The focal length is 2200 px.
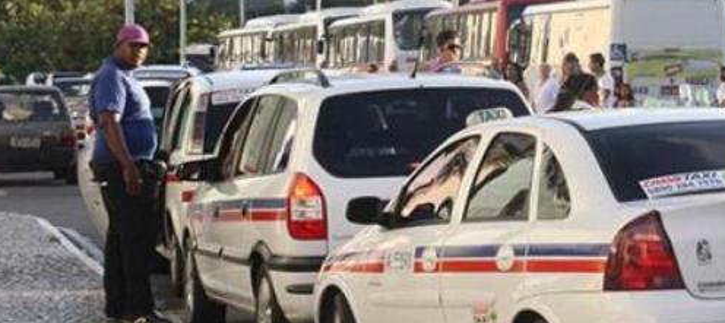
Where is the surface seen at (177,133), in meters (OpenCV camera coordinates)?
(-1.50, -0.23, 17.88)

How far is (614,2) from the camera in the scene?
3691 cm

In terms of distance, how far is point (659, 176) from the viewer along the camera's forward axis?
31.0ft

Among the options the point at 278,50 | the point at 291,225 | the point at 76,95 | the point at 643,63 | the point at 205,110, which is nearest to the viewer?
the point at 291,225

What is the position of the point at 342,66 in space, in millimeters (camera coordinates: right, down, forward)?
(-471, -2270, 52565)

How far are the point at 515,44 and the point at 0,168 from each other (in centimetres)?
1194

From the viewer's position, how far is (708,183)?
9.46 meters

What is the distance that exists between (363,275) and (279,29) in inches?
2042

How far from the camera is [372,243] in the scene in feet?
36.8

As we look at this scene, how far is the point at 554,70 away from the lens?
115 ft

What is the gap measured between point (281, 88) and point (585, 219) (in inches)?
196

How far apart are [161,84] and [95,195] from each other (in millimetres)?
11264

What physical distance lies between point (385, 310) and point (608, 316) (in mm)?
2231

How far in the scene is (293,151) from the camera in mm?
12897

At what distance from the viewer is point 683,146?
31.9 feet

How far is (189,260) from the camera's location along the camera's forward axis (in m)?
15.2

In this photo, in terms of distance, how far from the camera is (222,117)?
56.9ft

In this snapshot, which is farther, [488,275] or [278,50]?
[278,50]

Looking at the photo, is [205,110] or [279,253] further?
[205,110]

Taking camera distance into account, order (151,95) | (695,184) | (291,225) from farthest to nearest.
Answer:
(151,95), (291,225), (695,184)

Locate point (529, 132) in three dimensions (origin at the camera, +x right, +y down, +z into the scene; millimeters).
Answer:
(772, -135, 10139)

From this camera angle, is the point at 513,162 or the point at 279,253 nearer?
the point at 513,162

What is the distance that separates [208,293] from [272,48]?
4896 centimetres
